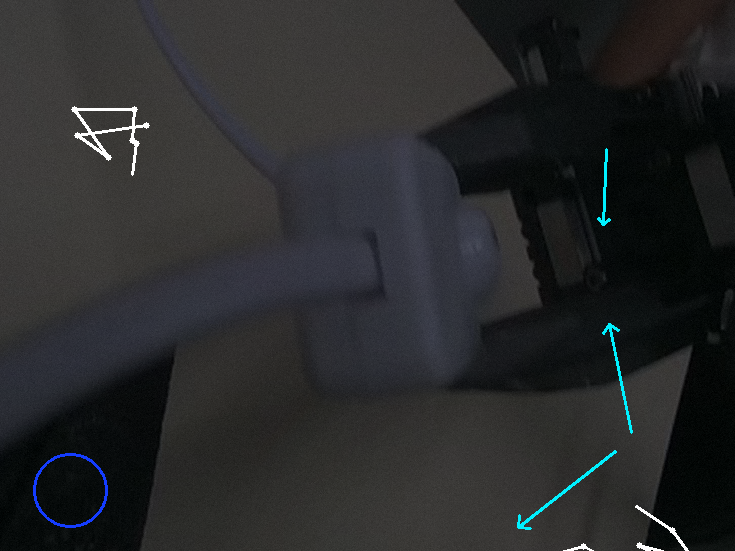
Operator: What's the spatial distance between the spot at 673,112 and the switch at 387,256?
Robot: 0.099 metres
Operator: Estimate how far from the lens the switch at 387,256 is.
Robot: 0.080 metres
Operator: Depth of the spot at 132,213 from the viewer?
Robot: 0.229 metres
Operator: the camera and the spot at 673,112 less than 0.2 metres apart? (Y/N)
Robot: Y
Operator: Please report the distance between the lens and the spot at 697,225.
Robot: 0.154 metres
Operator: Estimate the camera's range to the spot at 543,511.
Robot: 0.311 metres
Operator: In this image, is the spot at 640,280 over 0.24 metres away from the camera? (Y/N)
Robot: N
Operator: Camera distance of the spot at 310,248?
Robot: 0.079 metres
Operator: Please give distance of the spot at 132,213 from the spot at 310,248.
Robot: 0.163 metres
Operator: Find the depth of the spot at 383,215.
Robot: 0.080 metres
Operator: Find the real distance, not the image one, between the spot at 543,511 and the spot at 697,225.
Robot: 0.186 metres
